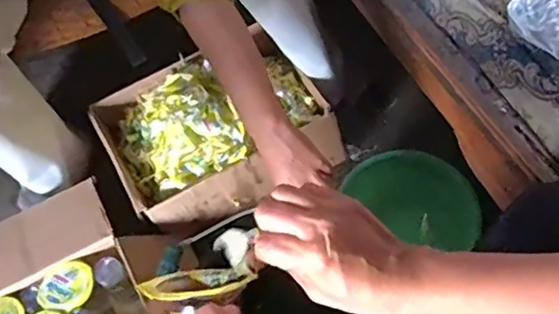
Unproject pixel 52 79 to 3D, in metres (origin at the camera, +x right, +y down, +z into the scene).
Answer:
(-0.360, -0.125, 1.005)

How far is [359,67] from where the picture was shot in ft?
3.551

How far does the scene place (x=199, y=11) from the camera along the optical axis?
0.615 metres

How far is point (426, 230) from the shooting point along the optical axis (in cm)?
88.7

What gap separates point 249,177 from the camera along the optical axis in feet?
3.025

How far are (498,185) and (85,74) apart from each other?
693 mm

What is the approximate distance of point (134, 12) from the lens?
0.893m

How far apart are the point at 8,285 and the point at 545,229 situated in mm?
746

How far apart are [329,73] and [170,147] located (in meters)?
0.285

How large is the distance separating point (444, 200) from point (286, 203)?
558 millimetres

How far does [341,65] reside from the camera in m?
1.093

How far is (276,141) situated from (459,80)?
270 millimetres

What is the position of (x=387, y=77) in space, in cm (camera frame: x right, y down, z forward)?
(21.9, -15.5, 107.5)

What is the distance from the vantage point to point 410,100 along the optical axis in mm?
1076

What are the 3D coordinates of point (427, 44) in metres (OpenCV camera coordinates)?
(0.209, -0.156, 0.751)

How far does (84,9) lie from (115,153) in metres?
0.236

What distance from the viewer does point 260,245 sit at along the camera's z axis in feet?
1.301

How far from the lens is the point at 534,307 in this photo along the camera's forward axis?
14.11 inches
